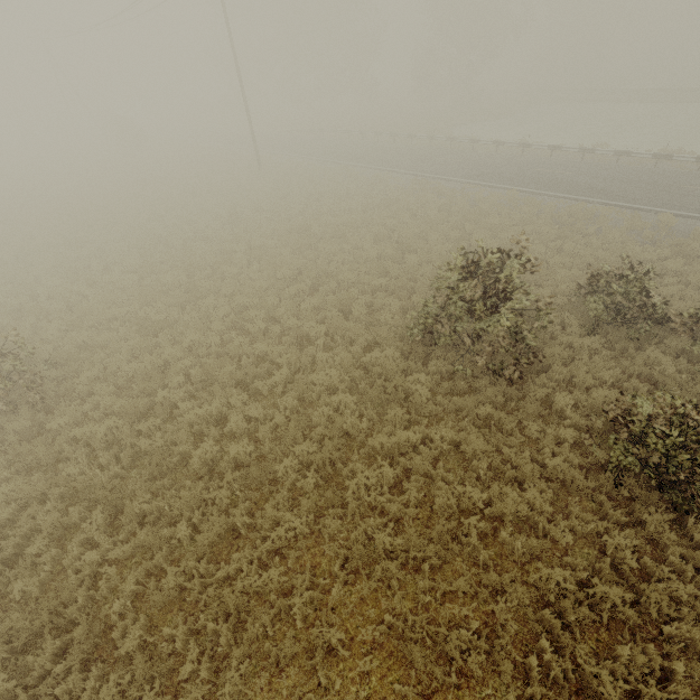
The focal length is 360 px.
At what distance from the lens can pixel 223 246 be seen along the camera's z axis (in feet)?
54.2

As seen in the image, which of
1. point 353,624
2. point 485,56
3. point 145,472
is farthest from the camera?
point 485,56

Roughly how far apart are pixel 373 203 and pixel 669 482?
18303 mm

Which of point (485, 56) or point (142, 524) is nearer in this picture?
point (142, 524)

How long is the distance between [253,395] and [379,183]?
17.5 metres

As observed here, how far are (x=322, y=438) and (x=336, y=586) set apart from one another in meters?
3.04

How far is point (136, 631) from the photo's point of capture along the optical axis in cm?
547

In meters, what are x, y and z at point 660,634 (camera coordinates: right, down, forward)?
(4.57, 4.19, 5.28)

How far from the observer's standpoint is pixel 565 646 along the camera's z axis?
5.22 metres

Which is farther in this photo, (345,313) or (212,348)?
(345,313)

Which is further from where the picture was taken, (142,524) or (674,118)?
(674,118)

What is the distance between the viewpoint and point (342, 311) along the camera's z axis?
12.4m

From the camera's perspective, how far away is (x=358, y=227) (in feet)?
60.0

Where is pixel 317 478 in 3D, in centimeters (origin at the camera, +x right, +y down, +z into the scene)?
(-67, 264, 732)

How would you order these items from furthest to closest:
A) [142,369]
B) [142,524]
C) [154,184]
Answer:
[154,184], [142,369], [142,524]

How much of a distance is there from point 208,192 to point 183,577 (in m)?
25.5

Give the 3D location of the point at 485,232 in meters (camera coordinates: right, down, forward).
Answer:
(5.97, -5.19, 15.90)

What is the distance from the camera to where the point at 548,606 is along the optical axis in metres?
5.63

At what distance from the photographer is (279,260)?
606 inches
